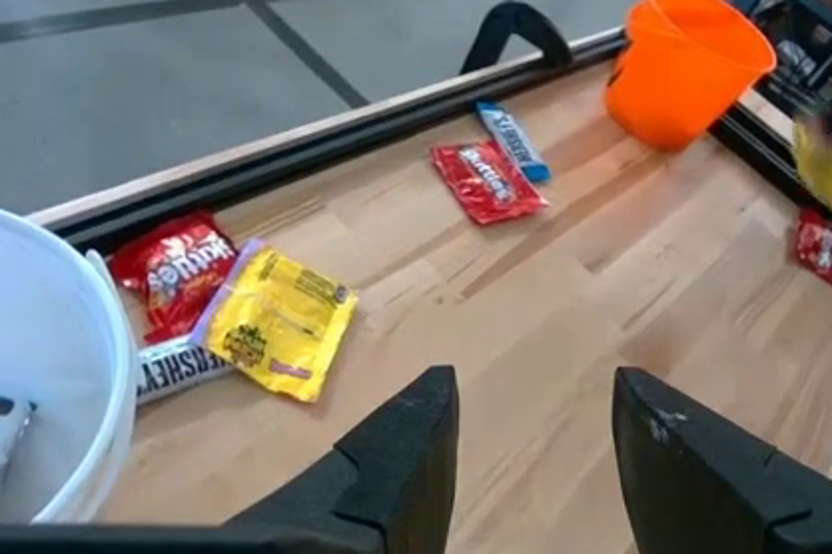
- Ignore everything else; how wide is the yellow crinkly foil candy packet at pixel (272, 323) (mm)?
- 71 mm.
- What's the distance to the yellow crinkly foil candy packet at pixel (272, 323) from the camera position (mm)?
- 360 mm.
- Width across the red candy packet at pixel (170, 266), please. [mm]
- 56 mm.
